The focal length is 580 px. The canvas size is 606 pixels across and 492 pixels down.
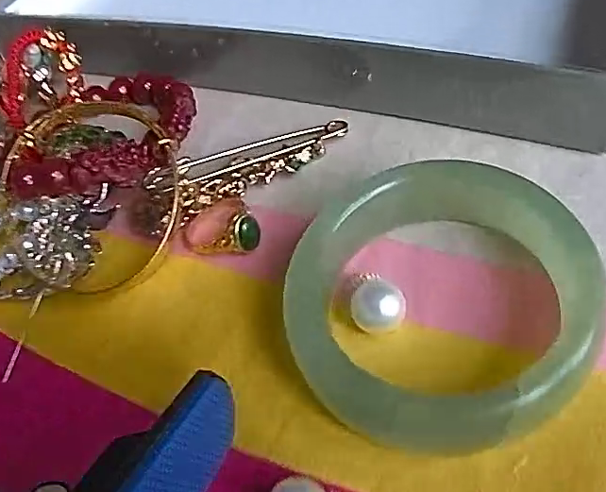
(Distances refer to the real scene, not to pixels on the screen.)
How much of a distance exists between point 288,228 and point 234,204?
0.75 inches

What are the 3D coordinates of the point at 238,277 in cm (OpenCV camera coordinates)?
(-1.8, 0.9, 16.4)

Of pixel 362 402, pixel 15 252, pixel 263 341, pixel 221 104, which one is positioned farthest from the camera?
pixel 221 104

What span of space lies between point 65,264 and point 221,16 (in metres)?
0.140

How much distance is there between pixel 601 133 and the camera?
0.156 m

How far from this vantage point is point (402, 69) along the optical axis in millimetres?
172

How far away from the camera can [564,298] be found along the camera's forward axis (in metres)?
0.125

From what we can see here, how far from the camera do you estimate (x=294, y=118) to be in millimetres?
197

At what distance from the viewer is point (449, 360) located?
13.6 centimetres

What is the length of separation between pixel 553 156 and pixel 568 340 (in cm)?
7.5

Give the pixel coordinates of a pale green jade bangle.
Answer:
(446, 306)

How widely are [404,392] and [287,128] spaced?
4.24 inches

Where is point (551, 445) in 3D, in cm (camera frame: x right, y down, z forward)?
(5.4, 4.7, 11.9)

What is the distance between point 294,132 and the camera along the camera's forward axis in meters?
0.189

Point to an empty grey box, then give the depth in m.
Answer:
(324, 60), 0.184 m

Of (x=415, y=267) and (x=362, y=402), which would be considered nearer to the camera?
(x=362, y=402)

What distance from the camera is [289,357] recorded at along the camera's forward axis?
0.146 meters

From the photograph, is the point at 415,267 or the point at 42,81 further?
the point at 42,81

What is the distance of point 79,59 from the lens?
0.218 meters
